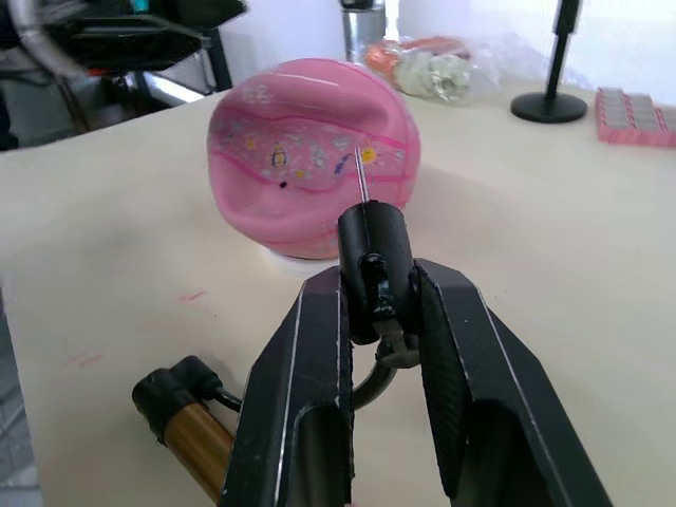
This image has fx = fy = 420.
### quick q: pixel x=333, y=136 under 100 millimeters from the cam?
no

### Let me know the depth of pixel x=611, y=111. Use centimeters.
53.5 centimeters

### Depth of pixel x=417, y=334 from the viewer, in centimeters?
8.9 centimeters

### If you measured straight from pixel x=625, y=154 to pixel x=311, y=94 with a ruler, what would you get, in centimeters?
39.3 centimeters

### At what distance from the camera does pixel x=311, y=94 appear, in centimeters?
29.7 centimeters

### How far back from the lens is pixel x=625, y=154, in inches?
18.5 inches

